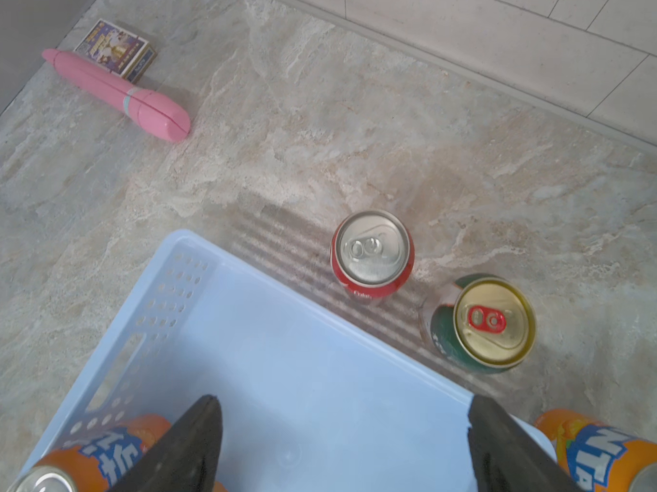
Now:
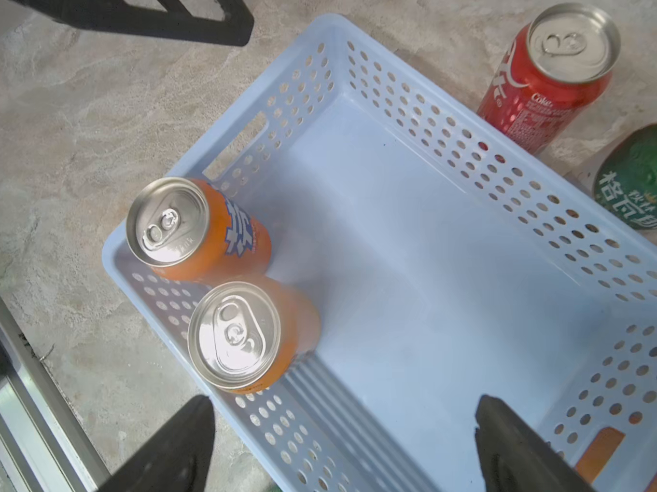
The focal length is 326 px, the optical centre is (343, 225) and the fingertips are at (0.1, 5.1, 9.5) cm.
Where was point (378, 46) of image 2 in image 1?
[226, 255]
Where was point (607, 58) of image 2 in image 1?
[402, 253]
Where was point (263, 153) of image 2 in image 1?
[151, 353]
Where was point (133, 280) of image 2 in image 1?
out of view
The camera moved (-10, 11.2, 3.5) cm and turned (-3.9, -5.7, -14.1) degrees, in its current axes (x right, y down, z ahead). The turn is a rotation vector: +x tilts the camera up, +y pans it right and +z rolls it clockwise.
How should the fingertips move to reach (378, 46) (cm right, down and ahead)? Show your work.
Same point in image 1: (226, 255)
Lens distortion: small, but non-square pixels can throw off triangulation
Depth by eye ≈ 25.5 cm
Right of the camera ≈ 2.7 cm
Down from the camera ≈ -13.1 cm
Offset = (right, down, depth) - fingertips = (2.7, -13.1, 25.5) - (0.1, 5.1, 9.5) = (2.6, -18.2, 16.0) cm
Between the fingers? no
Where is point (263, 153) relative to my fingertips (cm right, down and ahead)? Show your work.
Same point in image 1: (151, 353)
Lens distortion: small, but non-square pixels can throw off triangulation
Depth by eye ≈ 30.4 cm
Right of the camera ≈ -7.5 cm
Down from the camera ≈ -6.3 cm
Offset = (right, down, depth) - fingertips = (-7.5, -6.3, 30.4) - (0.1, 5.1, 9.5) = (-7.6, -11.4, 20.9) cm
Between the fingers? no
